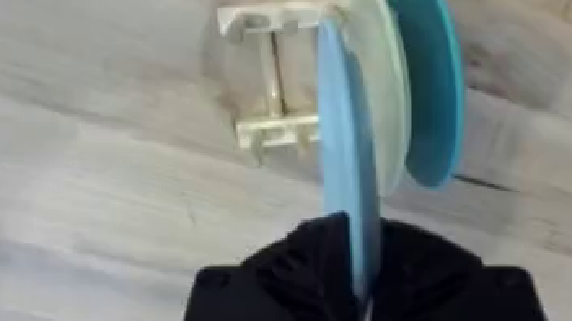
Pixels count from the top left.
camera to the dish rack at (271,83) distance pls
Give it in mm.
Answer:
367mm.
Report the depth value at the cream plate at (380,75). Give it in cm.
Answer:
27.4cm.
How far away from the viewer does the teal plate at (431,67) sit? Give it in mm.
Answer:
270mm.
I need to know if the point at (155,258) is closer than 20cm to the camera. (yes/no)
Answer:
No.
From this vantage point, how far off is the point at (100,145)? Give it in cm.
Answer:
38.4cm.
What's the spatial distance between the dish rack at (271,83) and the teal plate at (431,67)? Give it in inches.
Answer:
4.8in.
